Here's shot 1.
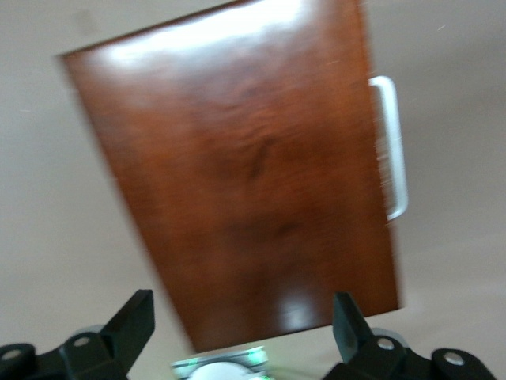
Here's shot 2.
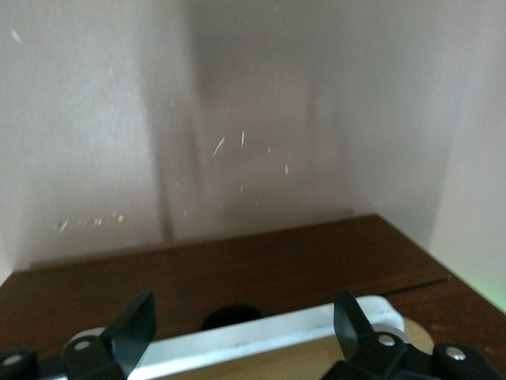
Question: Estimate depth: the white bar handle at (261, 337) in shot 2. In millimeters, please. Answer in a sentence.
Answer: From the look of it, the white bar handle at (261, 337) in shot 2 is 149 mm from the camera.

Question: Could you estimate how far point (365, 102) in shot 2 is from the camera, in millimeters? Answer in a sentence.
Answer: Point (365, 102) in shot 2 is at a depth of 274 mm.

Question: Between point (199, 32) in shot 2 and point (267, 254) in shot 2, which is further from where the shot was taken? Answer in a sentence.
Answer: As for point (267, 254) in shot 2 and point (199, 32) in shot 2, the farther away is point (267, 254) in shot 2.

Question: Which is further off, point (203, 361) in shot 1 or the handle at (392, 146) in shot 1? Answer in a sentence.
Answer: Of point (203, 361) in shot 1 and the handle at (392, 146) in shot 1, the more remote from the camera is point (203, 361) in shot 1.

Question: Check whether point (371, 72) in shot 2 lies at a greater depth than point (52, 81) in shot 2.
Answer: Yes

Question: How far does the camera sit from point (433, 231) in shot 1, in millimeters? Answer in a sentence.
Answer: The distance between the lens and point (433, 231) in shot 1 is 545 mm.

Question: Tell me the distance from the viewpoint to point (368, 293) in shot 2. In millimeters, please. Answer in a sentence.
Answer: Looking through the camera, point (368, 293) in shot 2 is about 210 mm away.

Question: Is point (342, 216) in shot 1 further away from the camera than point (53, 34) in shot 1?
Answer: No

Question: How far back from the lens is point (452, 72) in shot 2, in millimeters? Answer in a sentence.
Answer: In camera coordinates, point (452, 72) in shot 2 has a depth of 282 mm.

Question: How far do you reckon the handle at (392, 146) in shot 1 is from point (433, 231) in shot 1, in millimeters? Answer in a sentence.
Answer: Point (433, 231) in shot 1 lies at a distance from the handle at (392, 146) in shot 1 of about 183 mm.

